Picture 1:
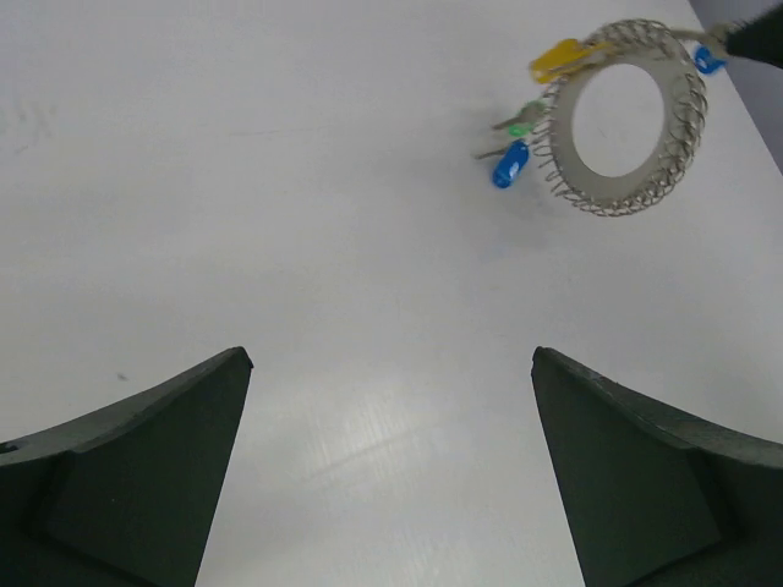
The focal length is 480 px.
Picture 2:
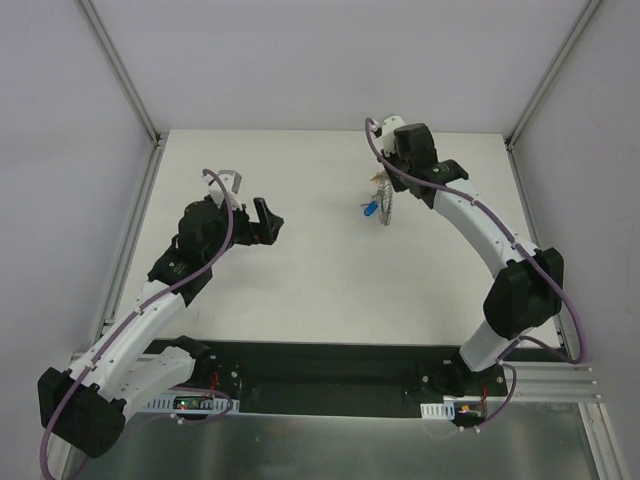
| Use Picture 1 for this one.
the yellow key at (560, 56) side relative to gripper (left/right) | right |
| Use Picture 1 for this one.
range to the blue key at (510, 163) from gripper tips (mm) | 349 |
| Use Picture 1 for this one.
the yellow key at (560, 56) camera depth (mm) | 390 |
